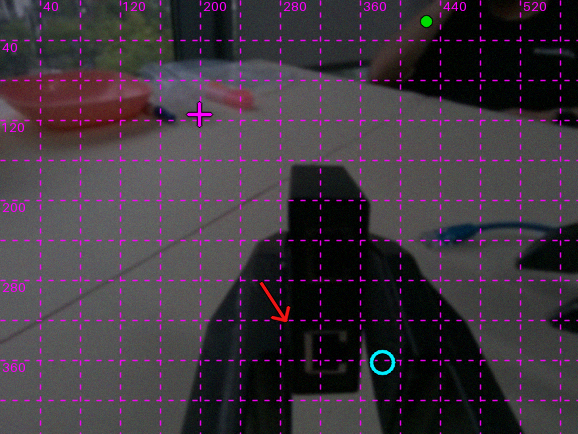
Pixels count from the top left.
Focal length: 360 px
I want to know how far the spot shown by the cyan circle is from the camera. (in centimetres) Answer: approximately 7.0 centimetres
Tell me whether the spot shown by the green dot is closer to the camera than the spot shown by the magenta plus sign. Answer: no
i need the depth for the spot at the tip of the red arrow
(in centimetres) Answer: approximately 6.2 centimetres
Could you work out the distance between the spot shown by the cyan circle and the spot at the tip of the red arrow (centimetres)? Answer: approximately 2.4 centimetres
